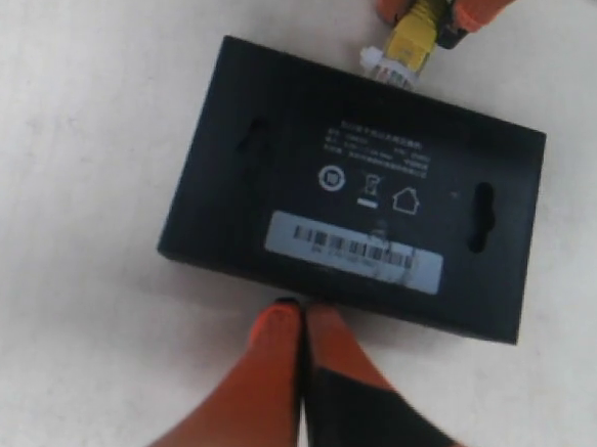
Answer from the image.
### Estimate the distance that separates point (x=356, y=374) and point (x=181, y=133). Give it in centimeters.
8.1 cm

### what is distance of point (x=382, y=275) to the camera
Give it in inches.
4.5 in

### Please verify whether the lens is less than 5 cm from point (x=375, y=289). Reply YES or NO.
NO

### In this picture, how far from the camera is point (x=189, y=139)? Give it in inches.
5.3 in

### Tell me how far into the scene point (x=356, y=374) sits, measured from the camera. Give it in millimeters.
84 mm

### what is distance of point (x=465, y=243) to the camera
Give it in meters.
0.117 m

